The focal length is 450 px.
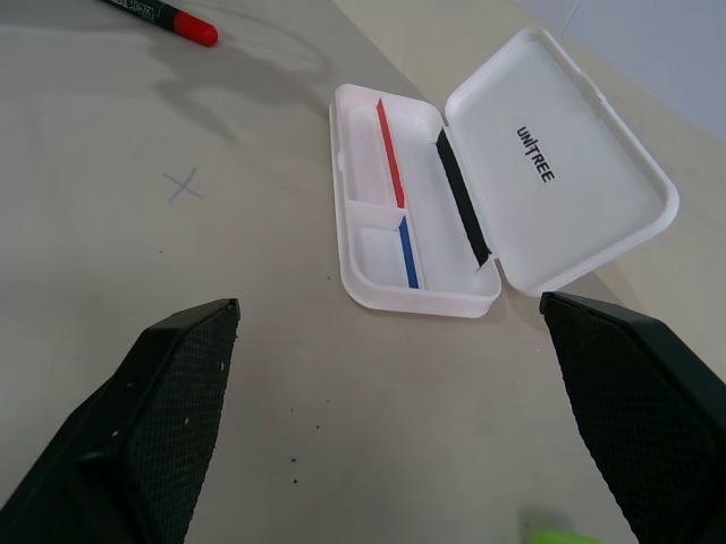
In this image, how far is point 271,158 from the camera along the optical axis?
277mm

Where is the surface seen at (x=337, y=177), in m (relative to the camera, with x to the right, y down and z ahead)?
(-0.012, -0.057, 0.270)

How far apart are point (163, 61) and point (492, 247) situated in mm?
254

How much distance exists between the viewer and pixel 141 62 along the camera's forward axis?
29.8 centimetres

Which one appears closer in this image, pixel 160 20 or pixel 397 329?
pixel 397 329

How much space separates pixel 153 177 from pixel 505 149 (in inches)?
8.24

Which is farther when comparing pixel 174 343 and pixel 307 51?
pixel 307 51

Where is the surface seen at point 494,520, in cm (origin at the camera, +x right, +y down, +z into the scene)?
(5.2, 9.5, 16.8)

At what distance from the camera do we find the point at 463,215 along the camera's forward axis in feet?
0.930

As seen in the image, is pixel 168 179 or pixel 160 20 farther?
pixel 160 20

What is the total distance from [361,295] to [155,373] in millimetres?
161

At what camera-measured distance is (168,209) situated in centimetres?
22.7

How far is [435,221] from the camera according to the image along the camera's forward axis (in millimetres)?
286

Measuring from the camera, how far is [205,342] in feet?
0.270

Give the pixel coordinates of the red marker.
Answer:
[165, 15]

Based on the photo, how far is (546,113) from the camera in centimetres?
26.5

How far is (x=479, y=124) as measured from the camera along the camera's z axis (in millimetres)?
311
